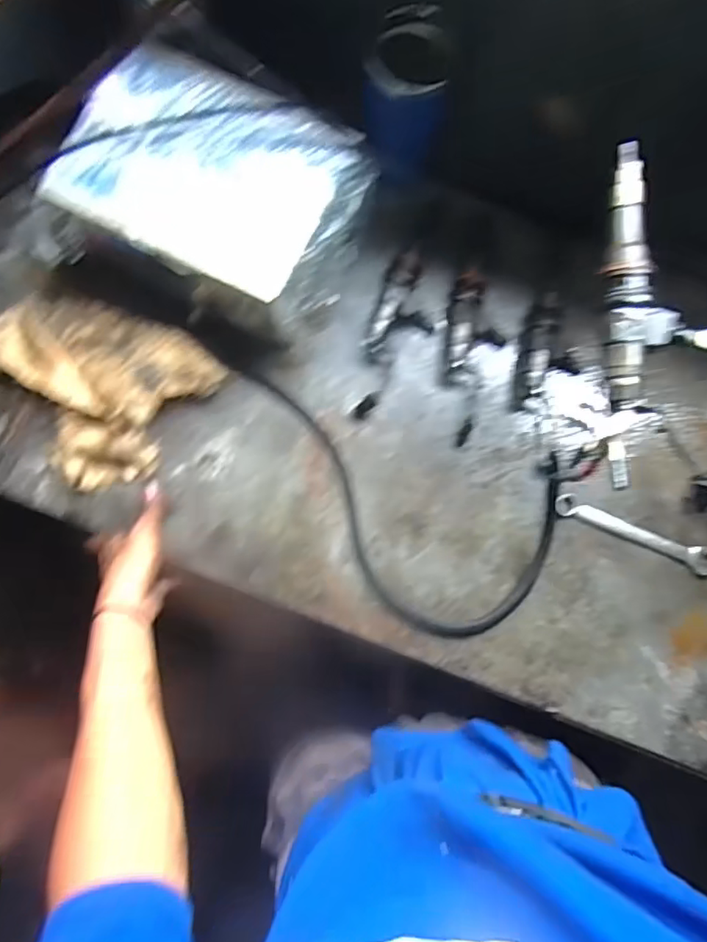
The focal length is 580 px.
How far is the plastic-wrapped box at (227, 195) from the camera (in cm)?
60.6
